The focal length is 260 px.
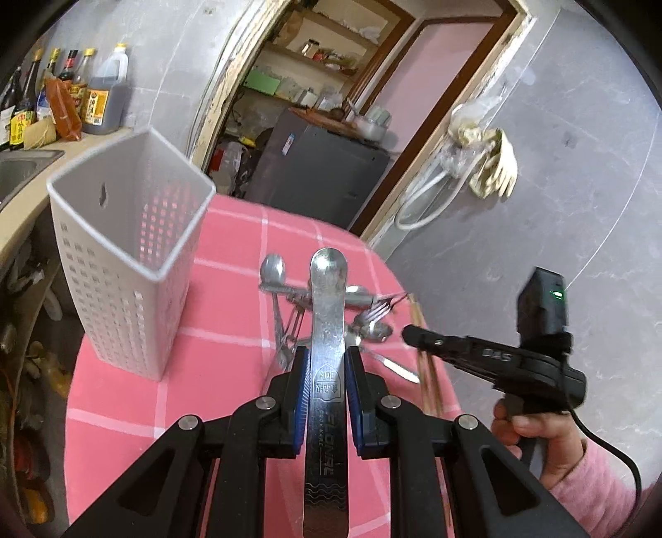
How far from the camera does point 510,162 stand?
565mm

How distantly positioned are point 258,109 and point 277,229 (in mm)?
1689

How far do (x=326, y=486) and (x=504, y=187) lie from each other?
2.801 feet

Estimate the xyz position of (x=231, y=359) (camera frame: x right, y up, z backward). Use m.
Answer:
(-0.094, -0.070, -0.234)

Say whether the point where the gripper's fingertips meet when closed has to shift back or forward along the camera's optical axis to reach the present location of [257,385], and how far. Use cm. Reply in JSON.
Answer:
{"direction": "forward", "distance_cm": 9.7}

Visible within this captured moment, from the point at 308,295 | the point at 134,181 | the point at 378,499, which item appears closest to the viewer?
the point at 134,181

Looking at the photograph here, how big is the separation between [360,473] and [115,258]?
0.258 m

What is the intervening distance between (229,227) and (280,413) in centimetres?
33.4

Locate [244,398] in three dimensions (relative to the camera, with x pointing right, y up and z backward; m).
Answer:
(-0.076, -0.101, -0.211)

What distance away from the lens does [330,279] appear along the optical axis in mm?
137

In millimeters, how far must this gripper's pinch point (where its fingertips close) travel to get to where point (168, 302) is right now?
103

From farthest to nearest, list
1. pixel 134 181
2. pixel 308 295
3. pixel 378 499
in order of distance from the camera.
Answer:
pixel 308 295 > pixel 378 499 > pixel 134 181

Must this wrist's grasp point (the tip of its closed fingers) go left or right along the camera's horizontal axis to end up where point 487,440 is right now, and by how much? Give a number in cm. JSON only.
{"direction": "right", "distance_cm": 4.7}

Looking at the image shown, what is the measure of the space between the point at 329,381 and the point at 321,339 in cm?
2.1

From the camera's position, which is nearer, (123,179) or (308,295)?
(123,179)

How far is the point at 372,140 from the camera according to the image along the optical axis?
3.814 feet

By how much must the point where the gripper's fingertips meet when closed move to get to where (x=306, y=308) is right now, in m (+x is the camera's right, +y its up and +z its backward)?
(-0.026, 0.009, -0.206)

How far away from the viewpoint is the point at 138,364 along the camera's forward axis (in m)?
0.155

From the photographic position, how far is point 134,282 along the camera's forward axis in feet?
0.321

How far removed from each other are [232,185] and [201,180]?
155.5 centimetres

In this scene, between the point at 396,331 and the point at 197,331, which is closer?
the point at 197,331

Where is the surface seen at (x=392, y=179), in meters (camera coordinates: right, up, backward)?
(0.257, 0.427, -0.912)

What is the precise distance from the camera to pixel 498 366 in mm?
143

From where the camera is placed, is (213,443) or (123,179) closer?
(213,443)

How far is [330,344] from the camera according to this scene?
4.58 inches

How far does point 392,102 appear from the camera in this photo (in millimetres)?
1233

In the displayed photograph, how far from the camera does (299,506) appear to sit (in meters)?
0.153
